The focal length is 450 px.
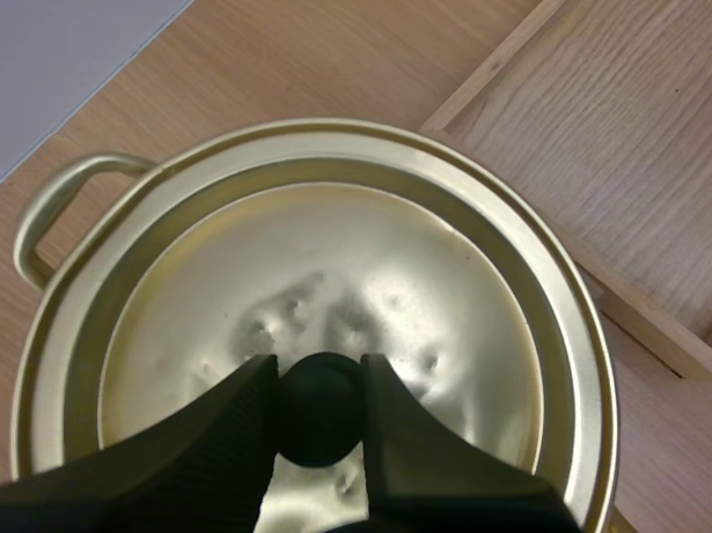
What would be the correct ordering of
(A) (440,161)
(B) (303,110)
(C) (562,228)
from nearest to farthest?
(A) (440,161)
(C) (562,228)
(B) (303,110)

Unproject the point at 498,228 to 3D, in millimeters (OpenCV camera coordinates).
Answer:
(42, -11, 133)

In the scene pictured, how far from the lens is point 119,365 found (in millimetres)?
142

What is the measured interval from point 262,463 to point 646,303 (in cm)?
15.8

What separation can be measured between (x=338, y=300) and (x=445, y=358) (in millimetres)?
38

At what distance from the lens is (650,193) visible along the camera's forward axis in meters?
0.200

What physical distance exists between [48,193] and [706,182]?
258 millimetres

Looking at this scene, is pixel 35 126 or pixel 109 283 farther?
pixel 35 126

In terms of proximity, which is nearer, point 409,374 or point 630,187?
point 409,374

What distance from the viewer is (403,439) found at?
0.074 meters

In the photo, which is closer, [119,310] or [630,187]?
[119,310]

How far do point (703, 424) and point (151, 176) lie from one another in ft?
0.786

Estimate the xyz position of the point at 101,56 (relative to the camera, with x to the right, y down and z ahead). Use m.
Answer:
(-0.132, -0.110, 0.233)

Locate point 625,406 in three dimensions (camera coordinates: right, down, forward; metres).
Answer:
(0.118, 0.061, 0.195)

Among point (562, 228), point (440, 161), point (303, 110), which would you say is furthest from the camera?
point (303, 110)

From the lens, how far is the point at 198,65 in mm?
232

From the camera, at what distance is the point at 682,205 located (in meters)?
0.198

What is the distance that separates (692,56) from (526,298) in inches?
6.74

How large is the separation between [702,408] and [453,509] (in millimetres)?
203

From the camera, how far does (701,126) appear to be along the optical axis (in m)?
0.203

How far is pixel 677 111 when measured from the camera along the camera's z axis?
0.205 m

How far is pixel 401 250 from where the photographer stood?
0.142 meters

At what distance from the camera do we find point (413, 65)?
0.225 m
